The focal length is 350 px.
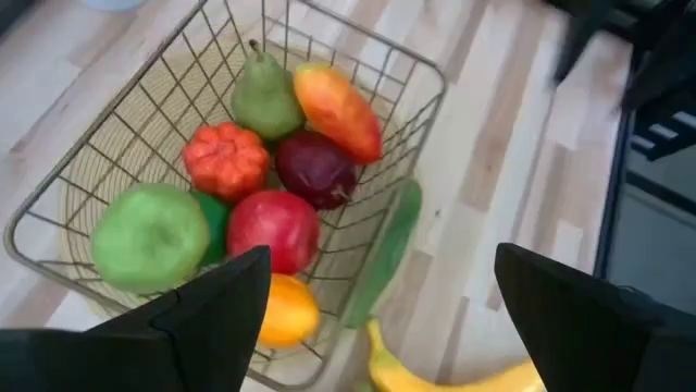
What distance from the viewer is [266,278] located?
10.2 centimetres

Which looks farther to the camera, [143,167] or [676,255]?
[676,255]

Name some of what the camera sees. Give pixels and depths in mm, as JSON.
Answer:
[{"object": "pear", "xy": [264, 100], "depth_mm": 339}, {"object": "green apple", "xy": [149, 235], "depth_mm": 235}]

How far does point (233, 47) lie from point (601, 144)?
0.50 metres

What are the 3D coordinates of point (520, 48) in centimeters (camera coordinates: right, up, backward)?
(24.3, 21.7, -50.2)

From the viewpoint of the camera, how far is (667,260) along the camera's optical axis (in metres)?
1.38

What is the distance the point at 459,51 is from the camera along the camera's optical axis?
483mm

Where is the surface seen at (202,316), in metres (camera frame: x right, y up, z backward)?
(-0.029, -0.022, -0.067)

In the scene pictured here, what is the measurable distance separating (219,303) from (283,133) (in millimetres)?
304

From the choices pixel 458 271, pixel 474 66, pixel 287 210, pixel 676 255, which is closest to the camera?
pixel 287 210

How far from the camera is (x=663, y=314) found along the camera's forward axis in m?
0.06

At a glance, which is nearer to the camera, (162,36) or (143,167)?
(143,167)

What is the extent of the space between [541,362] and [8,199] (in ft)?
1.51

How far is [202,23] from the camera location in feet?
1.43

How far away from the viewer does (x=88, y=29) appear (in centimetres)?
40.7

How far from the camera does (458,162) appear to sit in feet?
1.41

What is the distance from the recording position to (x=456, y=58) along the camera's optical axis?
1.569 feet

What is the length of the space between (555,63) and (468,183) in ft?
0.81
